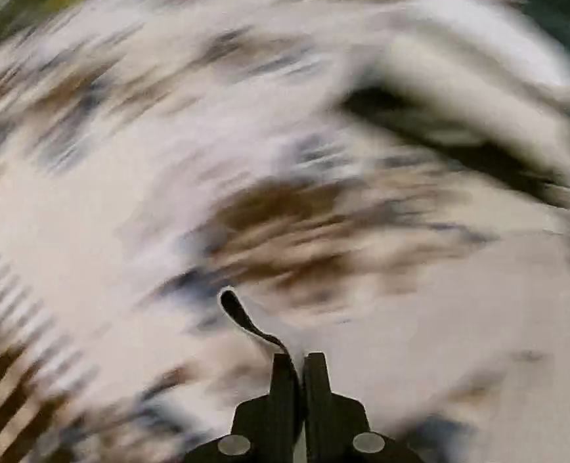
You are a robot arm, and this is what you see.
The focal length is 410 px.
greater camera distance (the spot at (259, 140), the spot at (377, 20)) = the spot at (377, 20)
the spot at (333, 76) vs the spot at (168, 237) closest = the spot at (168, 237)
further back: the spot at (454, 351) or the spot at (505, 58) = the spot at (505, 58)
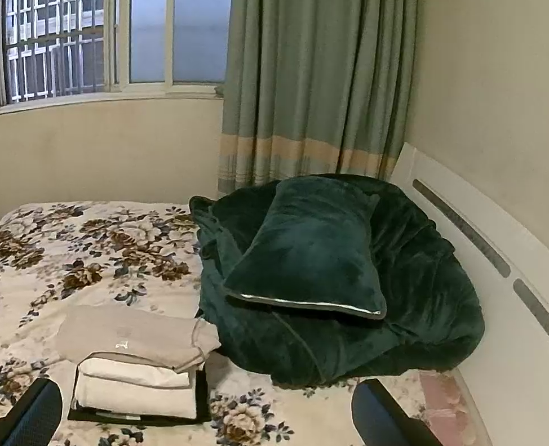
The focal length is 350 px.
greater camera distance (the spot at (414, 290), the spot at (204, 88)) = the spot at (204, 88)
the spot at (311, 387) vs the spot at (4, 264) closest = the spot at (311, 387)
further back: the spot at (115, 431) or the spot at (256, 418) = the spot at (256, 418)
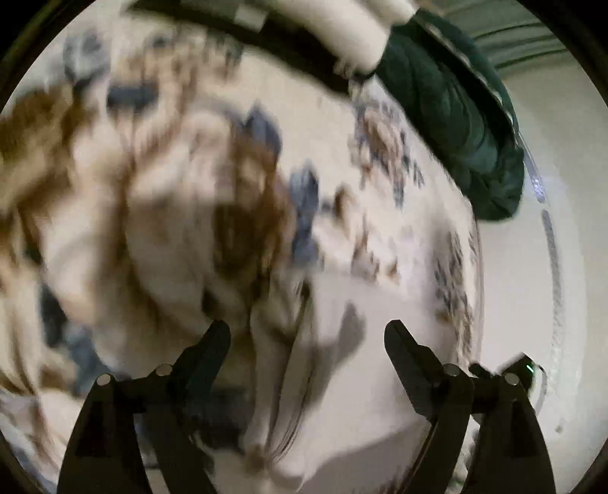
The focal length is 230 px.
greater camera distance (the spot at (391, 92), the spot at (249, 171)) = the spot at (391, 92)
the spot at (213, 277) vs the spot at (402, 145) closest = the spot at (213, 277)
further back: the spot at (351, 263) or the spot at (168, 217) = the spot at (351, 263)
